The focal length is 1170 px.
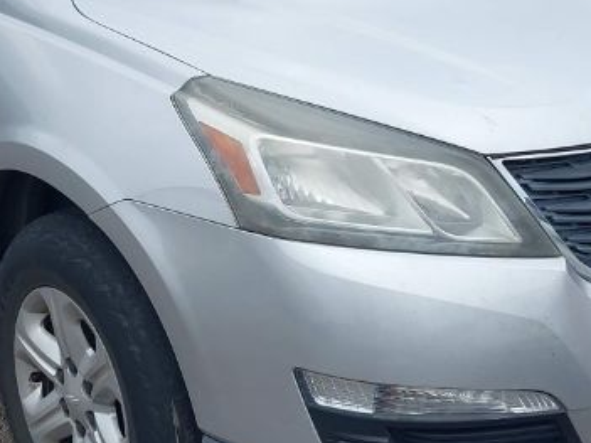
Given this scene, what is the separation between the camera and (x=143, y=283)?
2176 mm

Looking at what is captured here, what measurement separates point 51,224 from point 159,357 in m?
0.42

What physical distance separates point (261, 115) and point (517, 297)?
54 cm

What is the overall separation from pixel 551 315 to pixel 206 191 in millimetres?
619

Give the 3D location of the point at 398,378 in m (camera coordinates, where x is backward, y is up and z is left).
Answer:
(-1.96, -0.25, -0.17)

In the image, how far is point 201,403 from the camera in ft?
7.03

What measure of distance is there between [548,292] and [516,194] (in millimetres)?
170

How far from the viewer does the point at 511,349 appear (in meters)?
1.97

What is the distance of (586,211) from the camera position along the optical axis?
6.70 feet

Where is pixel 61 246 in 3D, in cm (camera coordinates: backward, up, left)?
(-235, -5, 47)

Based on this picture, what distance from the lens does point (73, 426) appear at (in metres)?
2.53

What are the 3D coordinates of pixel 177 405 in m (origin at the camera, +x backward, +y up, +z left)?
(-2.18, -0.33, 0.22)

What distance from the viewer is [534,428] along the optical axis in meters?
2.03

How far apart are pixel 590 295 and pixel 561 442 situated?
0.25 meters

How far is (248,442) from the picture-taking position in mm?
2095

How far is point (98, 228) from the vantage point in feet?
7.51

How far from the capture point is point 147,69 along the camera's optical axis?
7.39 feet

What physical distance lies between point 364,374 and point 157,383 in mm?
431
